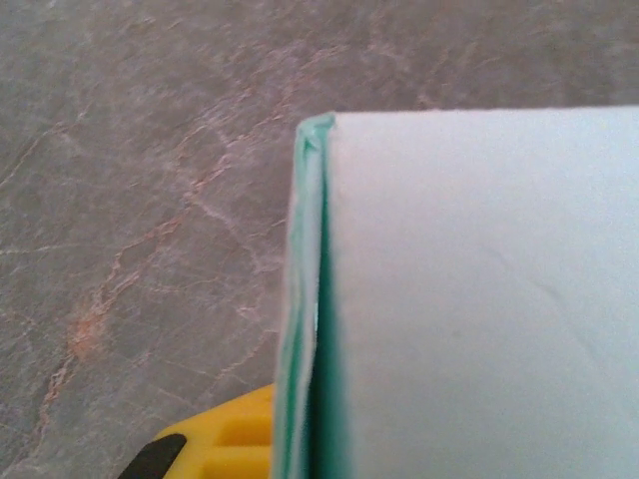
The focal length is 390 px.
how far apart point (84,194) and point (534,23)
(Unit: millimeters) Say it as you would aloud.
three hundred sixteen millimetres
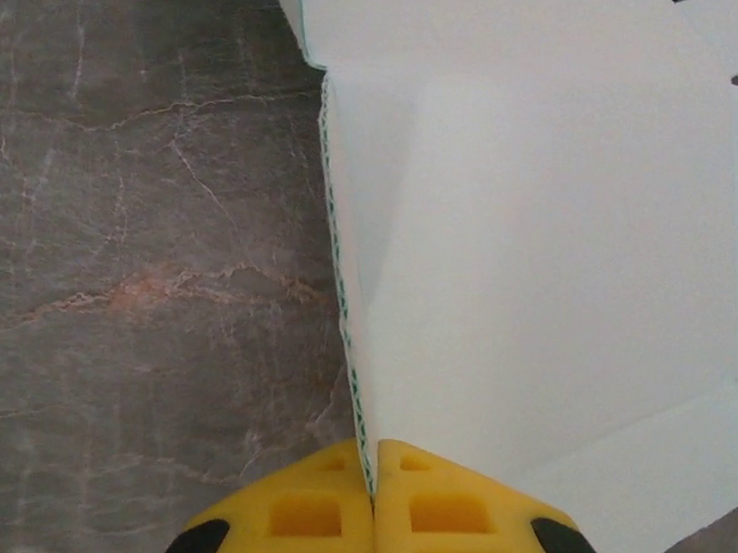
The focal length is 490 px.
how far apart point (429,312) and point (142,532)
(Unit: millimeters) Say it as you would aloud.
one hundred millimetres
